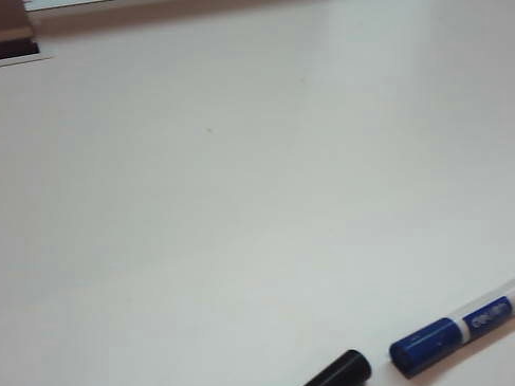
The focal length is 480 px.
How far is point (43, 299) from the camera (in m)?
0.25
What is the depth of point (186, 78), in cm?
44.4
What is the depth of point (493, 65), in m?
0.47
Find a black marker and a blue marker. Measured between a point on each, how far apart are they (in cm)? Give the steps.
Black marker: at (344, 377), depth ~ 20.4 cm
Blue marker: at (436, 341), depth ~ 21.5 cm
Gap across the image ~ 4.5 cm
Depth gap = 21.5 - 20.4 = 1.1 cm
Straight-line distance = sqrt(gap across the image**2 + depth gap**2) = sqrt(4.5**2 + 1.1**2) = 4.6 cm
